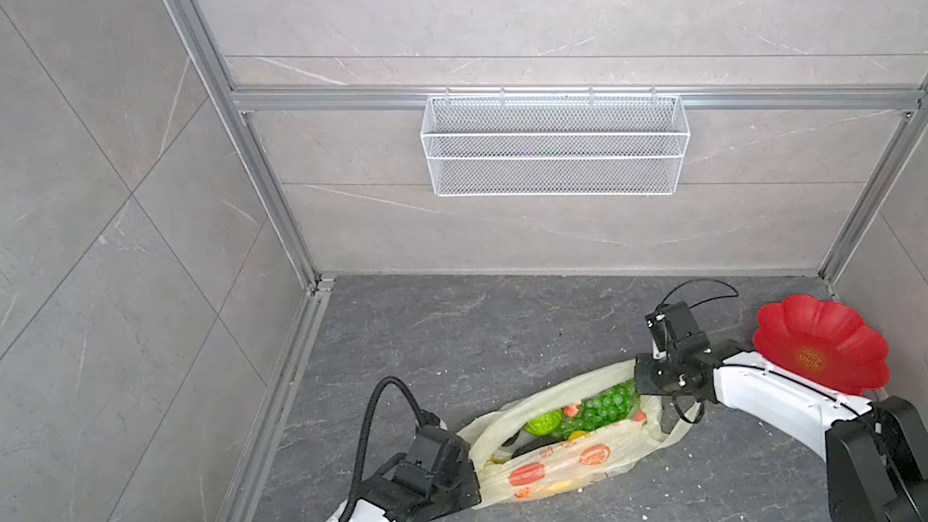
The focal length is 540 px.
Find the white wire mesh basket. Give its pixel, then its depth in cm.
(489, 152), 90.1 cm
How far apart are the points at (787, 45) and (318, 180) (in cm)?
88.5
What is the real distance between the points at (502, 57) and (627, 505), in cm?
76.6
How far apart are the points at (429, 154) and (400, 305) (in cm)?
39.0
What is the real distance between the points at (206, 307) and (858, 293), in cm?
128.4
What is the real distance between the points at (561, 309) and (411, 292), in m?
0.334
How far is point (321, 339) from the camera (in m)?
1.126
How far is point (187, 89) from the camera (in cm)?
85.7
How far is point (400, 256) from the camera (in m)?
1.234
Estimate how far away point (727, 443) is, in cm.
97.3
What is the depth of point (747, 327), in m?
1.148
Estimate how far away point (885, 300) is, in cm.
108.5
